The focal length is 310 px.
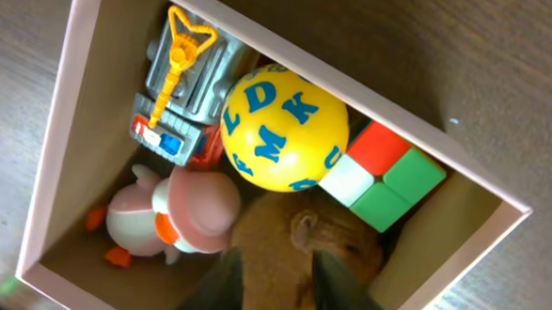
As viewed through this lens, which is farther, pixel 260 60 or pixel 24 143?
pixel 24 143

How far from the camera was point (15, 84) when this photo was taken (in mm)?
262

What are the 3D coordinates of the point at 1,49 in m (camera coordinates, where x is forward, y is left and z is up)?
(0.254, 0.228, 0.088)

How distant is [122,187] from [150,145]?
0.090 meters

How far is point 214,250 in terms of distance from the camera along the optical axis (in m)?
0.187

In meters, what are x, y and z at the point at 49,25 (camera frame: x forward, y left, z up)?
(0.237, 0.177, 0.101)

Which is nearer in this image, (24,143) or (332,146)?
(332,146)

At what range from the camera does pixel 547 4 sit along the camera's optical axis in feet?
0.545

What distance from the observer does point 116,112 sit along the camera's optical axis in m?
0.181

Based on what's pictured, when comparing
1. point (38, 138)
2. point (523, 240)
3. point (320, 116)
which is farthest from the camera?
point (38, 138)

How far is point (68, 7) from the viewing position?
22.9 cm

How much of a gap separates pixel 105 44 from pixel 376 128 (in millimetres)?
138

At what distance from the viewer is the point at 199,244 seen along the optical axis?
182mm

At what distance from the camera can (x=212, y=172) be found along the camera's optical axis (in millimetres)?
202

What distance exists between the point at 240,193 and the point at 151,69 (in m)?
0.102

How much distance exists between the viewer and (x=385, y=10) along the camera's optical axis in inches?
7.26

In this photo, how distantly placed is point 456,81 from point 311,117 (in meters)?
0.119

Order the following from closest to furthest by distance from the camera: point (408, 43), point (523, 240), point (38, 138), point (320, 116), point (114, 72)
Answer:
point (320, 116) < point (114, 72) < point (408, 43) < point (523, 240) < point (38, 138)

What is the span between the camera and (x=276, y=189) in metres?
0.144

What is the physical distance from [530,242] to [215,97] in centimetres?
23.5

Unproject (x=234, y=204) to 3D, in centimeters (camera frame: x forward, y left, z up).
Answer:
(20.1, 2.7, -3.2)

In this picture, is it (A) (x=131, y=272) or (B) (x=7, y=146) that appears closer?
(A) (x=131, y=272)

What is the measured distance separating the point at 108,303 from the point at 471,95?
0.869ft
